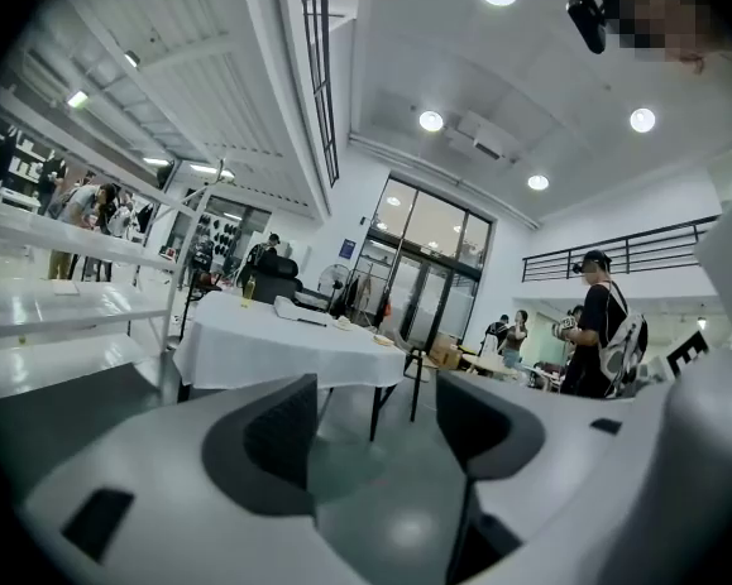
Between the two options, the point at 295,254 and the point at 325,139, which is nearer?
the point at 325,139

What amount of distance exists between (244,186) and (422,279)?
5251 millimetres

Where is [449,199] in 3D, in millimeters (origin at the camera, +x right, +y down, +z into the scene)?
(2427, -2752, 4945)

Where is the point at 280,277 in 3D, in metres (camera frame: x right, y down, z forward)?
(-0.692, -0.118, 1.478)

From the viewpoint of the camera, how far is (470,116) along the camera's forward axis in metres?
2.844

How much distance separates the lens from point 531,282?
4.461m

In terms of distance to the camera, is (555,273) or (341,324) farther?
(555,273)

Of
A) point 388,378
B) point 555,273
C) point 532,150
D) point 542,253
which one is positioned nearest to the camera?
point 388,378

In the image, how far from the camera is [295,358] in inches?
29.61

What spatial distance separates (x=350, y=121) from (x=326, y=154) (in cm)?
162.4

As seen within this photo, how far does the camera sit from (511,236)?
16.015 ft

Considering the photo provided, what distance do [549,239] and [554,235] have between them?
0.191 meters

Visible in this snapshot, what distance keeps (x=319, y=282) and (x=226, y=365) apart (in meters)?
3.681

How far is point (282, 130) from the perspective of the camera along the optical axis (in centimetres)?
162.3

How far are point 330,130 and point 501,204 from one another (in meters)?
4.867

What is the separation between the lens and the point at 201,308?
0.671 m

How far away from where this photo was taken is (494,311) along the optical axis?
478.7 cm

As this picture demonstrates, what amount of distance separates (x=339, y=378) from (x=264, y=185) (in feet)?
15.050

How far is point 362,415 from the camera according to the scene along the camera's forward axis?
59.51 inches

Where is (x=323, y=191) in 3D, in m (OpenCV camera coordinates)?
(-0.851, -1.949, 3.404)

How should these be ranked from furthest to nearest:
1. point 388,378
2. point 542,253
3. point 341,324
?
point 542,253 > point 341,324 > point 388,378

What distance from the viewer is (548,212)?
4157 millimetres

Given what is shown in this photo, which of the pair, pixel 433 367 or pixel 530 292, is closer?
pixel 433 367
